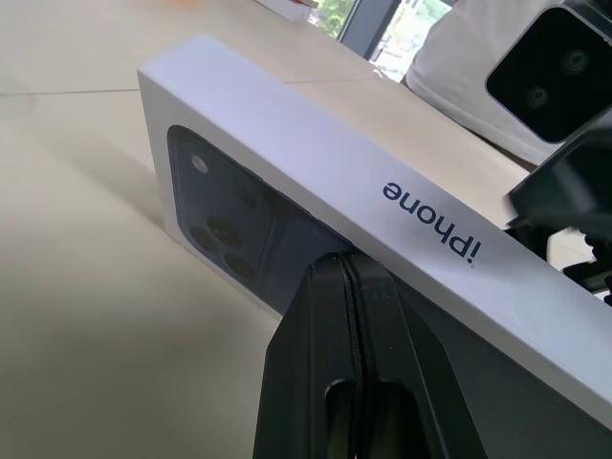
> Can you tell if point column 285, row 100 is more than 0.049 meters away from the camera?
yes
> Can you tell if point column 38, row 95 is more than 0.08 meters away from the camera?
yes
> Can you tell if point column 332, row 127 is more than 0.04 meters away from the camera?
yes
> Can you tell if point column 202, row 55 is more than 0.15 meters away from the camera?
no
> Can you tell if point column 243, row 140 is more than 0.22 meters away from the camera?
no
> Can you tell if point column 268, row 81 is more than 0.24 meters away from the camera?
no
